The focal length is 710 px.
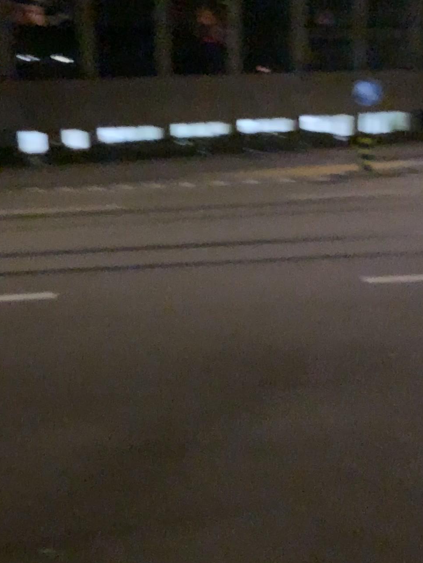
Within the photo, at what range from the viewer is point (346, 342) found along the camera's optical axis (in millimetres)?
4787

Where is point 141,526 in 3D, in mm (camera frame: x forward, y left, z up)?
(2918, 290, -1027)

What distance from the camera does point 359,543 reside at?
2770 mm

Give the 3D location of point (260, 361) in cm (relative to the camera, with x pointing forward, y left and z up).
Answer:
(457, -32, -52)

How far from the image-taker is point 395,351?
4622 millimetres

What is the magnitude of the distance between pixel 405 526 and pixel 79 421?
6.07 feet

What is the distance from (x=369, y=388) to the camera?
4.17 meters

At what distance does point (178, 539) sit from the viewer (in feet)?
9.26

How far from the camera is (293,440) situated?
3.60 metres

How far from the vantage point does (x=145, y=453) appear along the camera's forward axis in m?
3.53

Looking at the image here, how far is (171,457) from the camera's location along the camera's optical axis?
137 inches

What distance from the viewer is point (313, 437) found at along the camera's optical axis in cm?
362

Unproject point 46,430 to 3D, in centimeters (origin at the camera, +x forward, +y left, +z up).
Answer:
(380, 90, -82)
